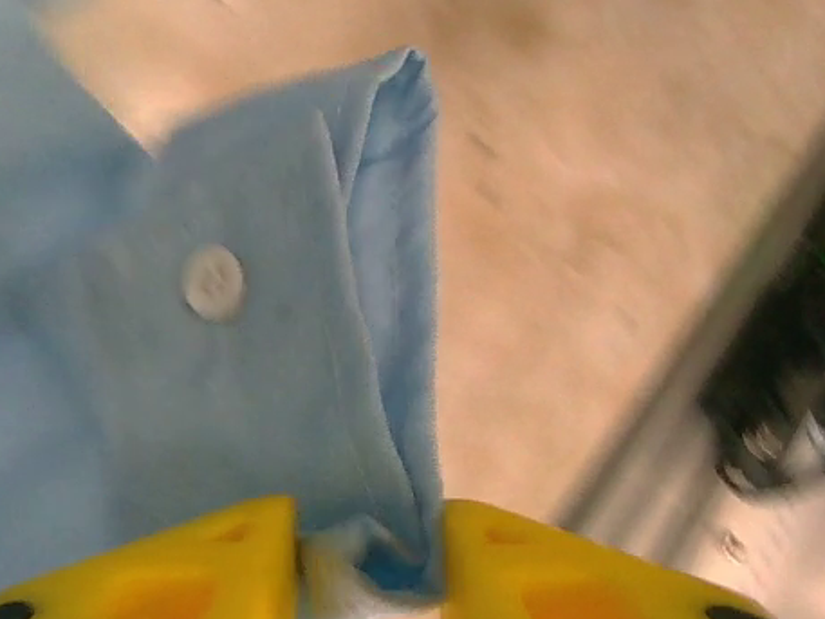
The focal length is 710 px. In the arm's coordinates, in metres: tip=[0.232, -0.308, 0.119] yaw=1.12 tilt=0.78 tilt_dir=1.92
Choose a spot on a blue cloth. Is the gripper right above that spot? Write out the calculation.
Blue cloth: pixel (18, 403)
Spot straight below the gripper: (367, 532)
Gap right in the image ≈ -0.026 m
Gap up in the image ≈ 0.008 m
Image right, in the arm's axes = (cos(yaw), sin(yaw)) = (cos(1.12), sin(1.12)) = (0.436, 0.900)
Image up, in the arm's axes = (-sin(yaw), cos(yaw)) = (-0.900, 0.436)
Move = gap right × image right + gap up × image up = -0.026 × (0.436, 0.900) + 0.008 × (-0.900, 0.436) = (-0.019, -0.020) m
Target = tip + move = (0.232, -0.308) + (-0.019, -0.020) = (0.213, -0.328) m
Length of the move = √((-0.019)² + (-0.020)²) = 0.028 m
Lined up (within 0.02 m)? 0.028 ≥ 0.02, so no
